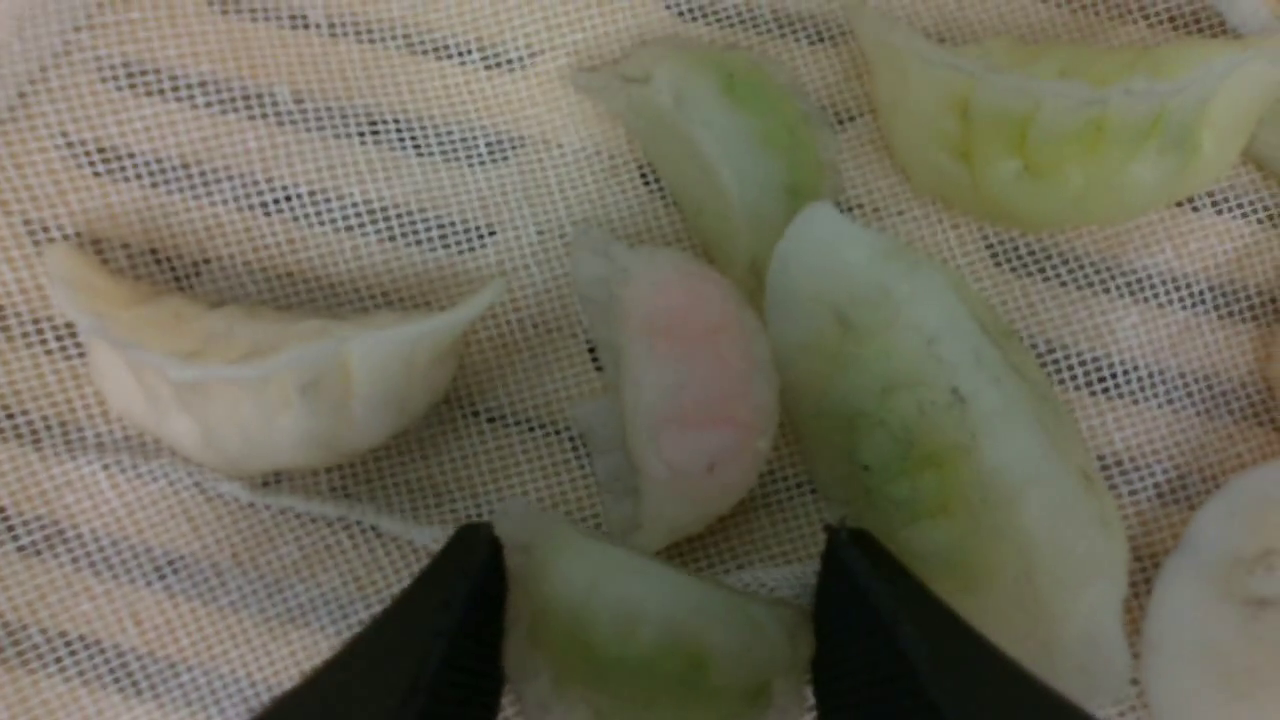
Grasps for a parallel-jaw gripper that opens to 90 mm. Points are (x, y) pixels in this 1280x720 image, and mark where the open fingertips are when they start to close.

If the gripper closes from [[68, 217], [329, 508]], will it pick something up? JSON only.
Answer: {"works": false, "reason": "slips"}

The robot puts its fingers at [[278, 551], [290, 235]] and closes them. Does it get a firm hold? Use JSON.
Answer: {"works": true}

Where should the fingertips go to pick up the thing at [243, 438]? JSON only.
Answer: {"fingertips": [[226, 572], [291, 229]]}

